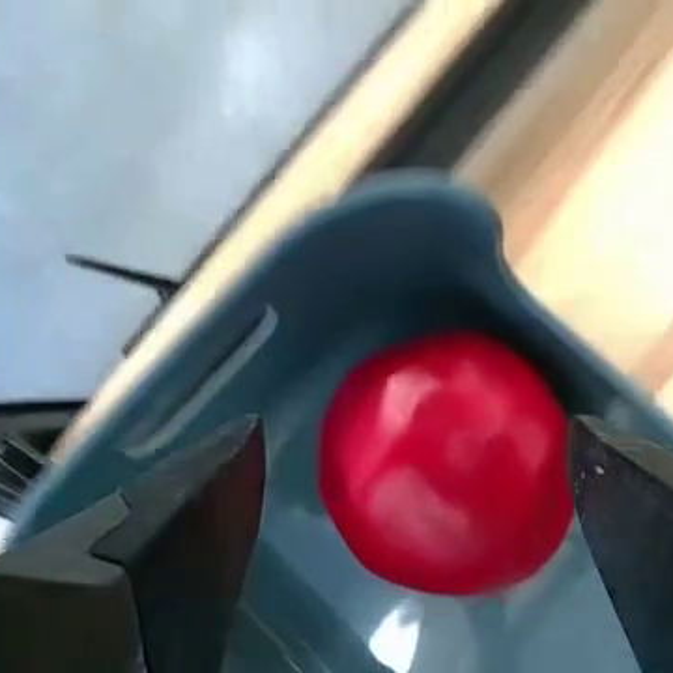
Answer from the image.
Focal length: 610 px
Query: How far does the TCP still need to travel forward to reach the level of the red tomato at x=445, y=492? Report lengths in metres. Return JSON.
Result: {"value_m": 0.017}
Query: Is the red tomato at x=445, y=492 within 0.036 m of the gripper's line of approach? Return JSON.
Result: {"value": true}
